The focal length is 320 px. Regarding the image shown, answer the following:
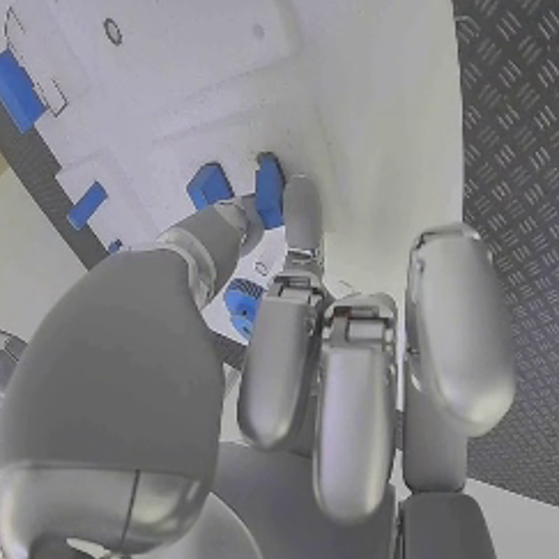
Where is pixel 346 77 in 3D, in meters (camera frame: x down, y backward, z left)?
(-0.055, -0.098, -0.024)

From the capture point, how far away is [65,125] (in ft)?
0.73

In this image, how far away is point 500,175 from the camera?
0.328 ft

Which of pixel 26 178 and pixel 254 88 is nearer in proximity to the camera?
pixel 254 88

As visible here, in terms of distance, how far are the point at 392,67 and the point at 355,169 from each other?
0.04m

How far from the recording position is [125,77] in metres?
0.14

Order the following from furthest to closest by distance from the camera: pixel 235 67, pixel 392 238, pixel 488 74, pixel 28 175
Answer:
pixel 28 175 → pixel 392 238 → pixel 235 67 → pixel 488 74

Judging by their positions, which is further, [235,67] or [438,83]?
[235,67]

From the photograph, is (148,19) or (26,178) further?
(26,178)

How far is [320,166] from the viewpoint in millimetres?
125

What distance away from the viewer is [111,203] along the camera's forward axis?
0.25 m

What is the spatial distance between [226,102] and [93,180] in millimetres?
179

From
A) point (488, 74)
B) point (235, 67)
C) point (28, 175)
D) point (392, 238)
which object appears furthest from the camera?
point (28, 175)

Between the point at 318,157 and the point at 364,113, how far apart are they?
0.081 ft

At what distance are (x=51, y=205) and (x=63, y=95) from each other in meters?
0.39

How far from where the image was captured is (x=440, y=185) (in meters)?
0.11

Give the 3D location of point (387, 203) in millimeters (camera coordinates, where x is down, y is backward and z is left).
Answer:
(-25, -125, -45)

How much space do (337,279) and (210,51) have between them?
0.11 metres

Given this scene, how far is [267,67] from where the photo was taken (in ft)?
0.35

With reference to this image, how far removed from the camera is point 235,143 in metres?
0.14

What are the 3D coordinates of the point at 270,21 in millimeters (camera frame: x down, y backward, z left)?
(-69, -92, 1)

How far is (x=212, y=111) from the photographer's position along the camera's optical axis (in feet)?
0.43

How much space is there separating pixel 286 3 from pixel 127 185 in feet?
0.60
